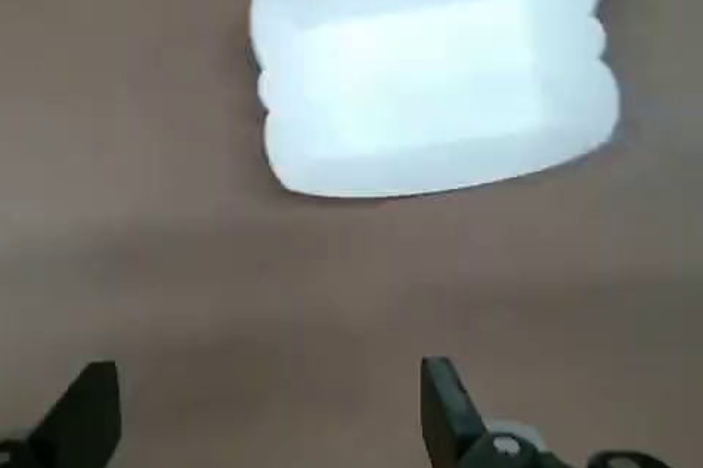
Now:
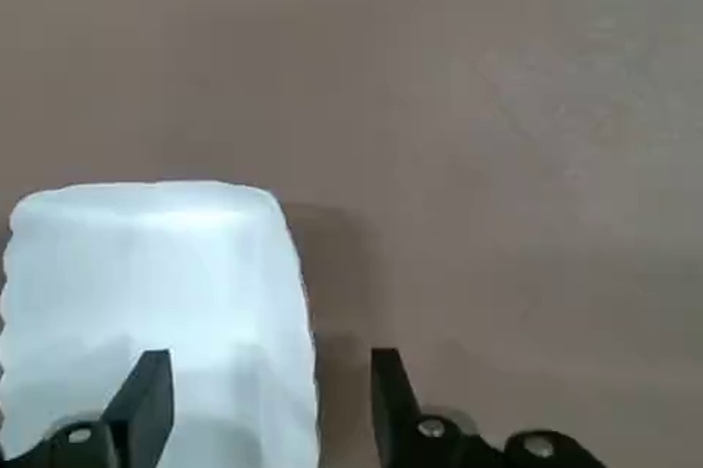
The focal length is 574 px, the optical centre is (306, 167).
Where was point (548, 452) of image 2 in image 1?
on the gripper
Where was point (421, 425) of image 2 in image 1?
on the gripper
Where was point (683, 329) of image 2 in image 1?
out of view
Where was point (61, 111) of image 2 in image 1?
out of view
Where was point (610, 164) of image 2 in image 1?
out of view
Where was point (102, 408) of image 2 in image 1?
on the gripper
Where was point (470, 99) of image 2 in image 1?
out of view
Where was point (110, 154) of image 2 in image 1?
out of view
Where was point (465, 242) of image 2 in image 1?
out of view
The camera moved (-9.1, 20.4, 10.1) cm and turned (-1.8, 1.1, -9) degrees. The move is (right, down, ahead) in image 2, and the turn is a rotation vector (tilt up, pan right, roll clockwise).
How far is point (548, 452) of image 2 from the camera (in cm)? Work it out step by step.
Match in image 1: it moves with the camera, so can't triangulate
Estimated depth ≈ 9.5 cm
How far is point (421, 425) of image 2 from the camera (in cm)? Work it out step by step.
Match in image 1: it moves with the camera, so can't triangulate
Estimated depth ≈ 10.5 cm
